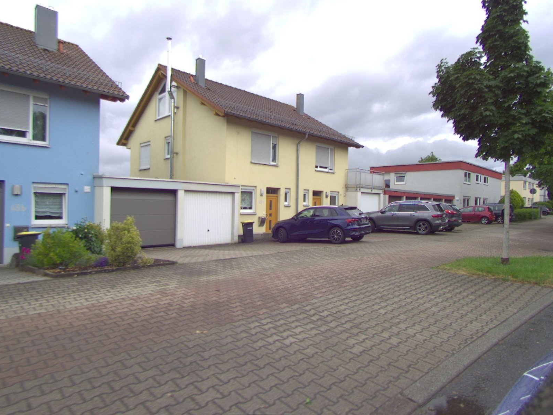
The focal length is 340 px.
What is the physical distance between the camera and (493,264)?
305 inches

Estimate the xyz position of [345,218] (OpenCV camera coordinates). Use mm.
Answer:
(2497, 374, 12710)

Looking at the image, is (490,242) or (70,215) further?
(490,242)

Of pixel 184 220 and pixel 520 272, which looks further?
pixel 184 220

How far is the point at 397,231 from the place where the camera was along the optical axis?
18.6 metres

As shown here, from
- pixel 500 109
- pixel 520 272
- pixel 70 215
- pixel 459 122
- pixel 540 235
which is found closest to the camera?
pixel 520 272

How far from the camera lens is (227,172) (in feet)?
51.0

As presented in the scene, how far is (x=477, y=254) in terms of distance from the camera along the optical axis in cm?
1020

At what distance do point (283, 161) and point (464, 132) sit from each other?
1030 centimetres

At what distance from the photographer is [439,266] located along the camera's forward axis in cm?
803

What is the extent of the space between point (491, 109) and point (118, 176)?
35.2 ft

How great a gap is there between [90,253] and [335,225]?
8.46 metres

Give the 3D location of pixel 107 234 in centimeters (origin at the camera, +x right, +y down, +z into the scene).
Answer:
(-345, 53, 682)

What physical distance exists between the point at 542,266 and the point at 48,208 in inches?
529

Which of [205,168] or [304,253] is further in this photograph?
[205,168]

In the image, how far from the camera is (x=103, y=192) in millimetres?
10935

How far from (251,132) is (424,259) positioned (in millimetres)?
10332

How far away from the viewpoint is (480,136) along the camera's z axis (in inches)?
342

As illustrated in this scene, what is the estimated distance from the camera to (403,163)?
40.0 metres

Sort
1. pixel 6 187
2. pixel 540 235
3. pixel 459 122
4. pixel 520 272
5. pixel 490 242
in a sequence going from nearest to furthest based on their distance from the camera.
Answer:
pixel 520 272, pixel 459 122, pixel 6 187, pixel 490 242, pixel 540 235

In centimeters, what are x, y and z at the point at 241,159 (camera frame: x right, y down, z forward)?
(-167, -220, 1611)

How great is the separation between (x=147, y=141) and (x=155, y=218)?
10156 mm

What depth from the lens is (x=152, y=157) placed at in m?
20.2
